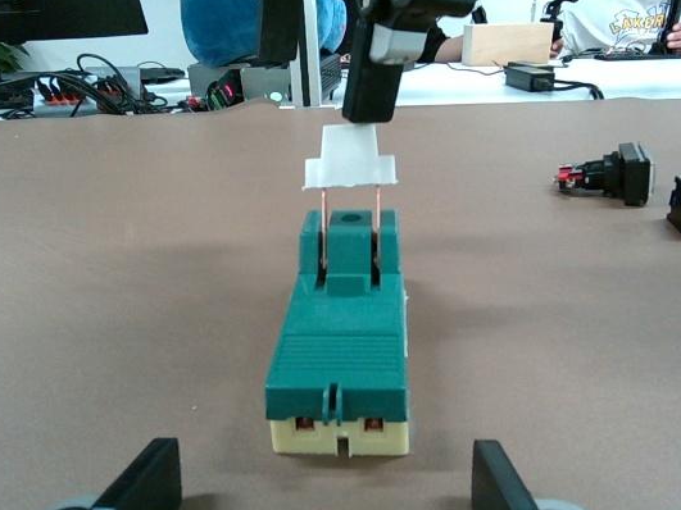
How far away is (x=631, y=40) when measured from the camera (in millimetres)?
1494

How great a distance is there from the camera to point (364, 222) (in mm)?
210

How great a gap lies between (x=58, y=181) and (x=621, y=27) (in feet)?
5.364

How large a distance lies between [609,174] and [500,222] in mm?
99

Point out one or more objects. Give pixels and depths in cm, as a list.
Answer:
- load switch (339, 338): 16.5 cm

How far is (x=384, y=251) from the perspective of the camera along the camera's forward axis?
0.201 metres

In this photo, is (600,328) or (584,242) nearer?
(600,328)

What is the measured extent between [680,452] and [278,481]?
12.8 cm

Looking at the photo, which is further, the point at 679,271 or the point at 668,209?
the point at 668,209

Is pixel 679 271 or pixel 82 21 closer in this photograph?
pixel 679 271

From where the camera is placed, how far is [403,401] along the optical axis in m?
0.145

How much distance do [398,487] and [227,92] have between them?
754mm

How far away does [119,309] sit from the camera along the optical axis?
249 millimetres

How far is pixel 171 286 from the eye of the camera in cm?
26.9

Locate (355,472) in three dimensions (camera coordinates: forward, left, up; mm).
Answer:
(153, -5, -68)

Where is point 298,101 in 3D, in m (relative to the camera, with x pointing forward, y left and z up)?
(0.714, 0.059, 0.216)

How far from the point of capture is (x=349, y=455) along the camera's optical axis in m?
0.158

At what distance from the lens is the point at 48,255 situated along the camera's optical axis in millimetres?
312
